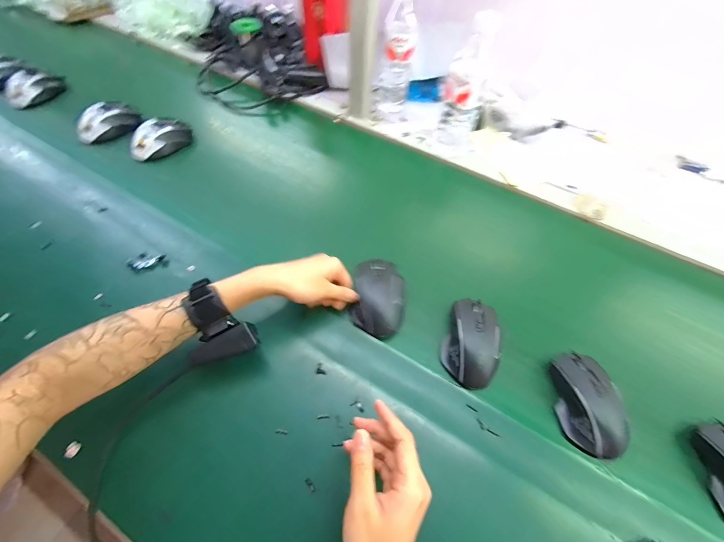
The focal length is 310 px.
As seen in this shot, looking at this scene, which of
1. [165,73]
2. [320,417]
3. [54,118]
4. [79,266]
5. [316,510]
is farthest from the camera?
[165,73]

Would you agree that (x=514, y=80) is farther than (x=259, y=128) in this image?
Yes

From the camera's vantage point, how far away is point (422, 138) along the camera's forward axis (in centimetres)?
66.1

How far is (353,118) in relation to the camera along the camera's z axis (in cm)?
67.7

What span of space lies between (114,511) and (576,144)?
37.98 inches

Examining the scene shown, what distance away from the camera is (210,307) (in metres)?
0.332

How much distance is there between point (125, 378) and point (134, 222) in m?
0.280

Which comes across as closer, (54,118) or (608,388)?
(608,388)

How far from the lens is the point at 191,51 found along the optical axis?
0.854m

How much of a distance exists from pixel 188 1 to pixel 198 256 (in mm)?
779

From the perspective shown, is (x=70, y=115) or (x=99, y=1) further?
(x=99, y=1)

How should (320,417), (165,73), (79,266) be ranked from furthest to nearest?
(165,73) → (79,266) → (320,417)

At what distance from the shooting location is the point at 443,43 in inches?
28.27

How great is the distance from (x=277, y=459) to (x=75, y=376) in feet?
0.682

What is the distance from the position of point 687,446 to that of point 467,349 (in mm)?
293

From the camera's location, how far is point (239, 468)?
33.0 cm

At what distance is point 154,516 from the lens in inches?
11.89

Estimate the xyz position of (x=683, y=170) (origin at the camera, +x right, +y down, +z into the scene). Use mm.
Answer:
(678, -213, 661)

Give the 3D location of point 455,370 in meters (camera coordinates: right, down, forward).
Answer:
(0.118, 0.125, 0.393)

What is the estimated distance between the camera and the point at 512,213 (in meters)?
0.825

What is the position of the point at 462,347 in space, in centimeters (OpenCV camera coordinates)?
(12.4, 9.5, 38.9)

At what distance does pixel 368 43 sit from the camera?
567 millimetres

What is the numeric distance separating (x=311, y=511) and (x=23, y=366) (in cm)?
29.6
